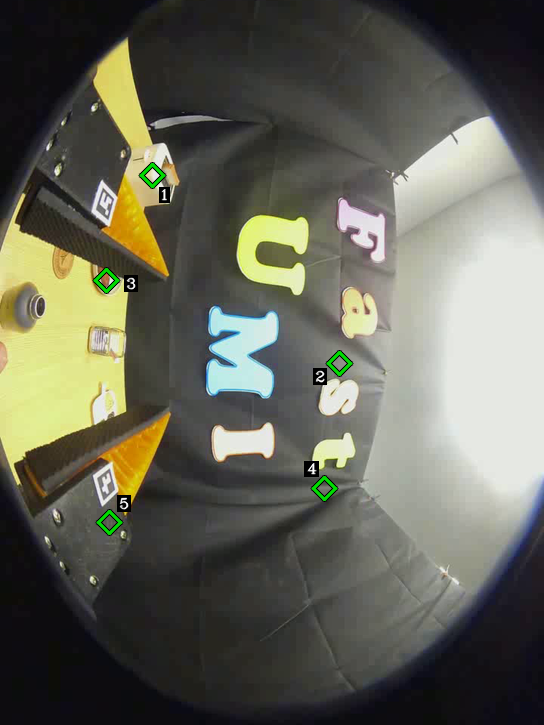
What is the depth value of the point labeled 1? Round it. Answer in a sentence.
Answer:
It's 0.42 m away.
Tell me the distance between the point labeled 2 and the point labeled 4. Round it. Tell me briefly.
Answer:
Somewhere around 0.62 m.
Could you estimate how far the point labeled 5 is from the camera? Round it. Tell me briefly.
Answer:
Roughly 0.06 m.
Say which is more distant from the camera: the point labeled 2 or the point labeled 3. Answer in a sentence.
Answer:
The point labeled 2 is more distant.
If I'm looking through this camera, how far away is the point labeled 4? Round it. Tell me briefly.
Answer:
1.08 m, roughly.
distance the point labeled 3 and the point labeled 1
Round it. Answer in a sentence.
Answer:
They're about 0.32 m apart.
